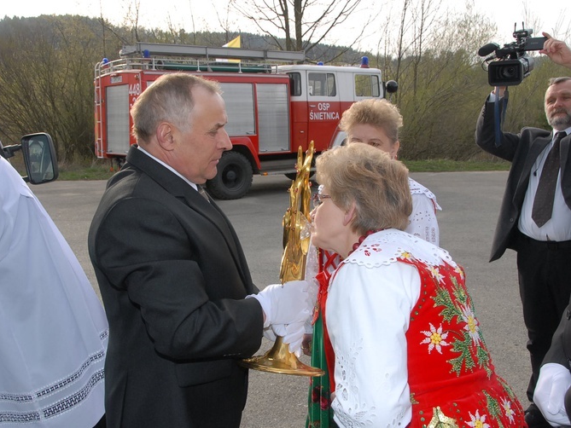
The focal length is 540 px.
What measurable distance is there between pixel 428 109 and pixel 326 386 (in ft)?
61.4

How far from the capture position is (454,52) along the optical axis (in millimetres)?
19493

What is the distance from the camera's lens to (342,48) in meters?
18.4

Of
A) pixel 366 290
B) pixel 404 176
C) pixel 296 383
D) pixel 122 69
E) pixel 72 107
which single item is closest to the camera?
pixel 366 290

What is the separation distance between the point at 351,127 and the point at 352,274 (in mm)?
1326

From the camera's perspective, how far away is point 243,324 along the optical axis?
1652 millimetres

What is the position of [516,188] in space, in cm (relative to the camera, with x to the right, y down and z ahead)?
(148, -16, 350)

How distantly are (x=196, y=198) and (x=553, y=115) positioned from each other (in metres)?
2.71

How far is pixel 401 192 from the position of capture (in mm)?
1685

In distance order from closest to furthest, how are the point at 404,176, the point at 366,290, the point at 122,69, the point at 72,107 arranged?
the point at 366,290, the point at 404,176, the point at 122,69, the point at 72,107

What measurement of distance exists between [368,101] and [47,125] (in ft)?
53.5

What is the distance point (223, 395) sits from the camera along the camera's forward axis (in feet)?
6.08

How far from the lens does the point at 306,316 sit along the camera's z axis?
197 cm

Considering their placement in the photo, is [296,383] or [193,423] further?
[296,383]

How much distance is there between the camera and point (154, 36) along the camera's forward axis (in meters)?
18.5

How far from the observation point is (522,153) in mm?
3647

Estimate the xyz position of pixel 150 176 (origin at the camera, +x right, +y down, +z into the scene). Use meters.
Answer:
(-0.43, -0.12, 1.75)

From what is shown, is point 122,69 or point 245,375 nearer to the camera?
point 245,375

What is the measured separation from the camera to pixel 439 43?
19.5 m

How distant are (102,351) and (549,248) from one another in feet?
8.81

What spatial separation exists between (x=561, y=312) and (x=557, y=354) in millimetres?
1521

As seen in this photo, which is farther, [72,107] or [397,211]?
[72,107]

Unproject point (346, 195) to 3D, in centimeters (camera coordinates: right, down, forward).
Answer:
(19, -6, 168)
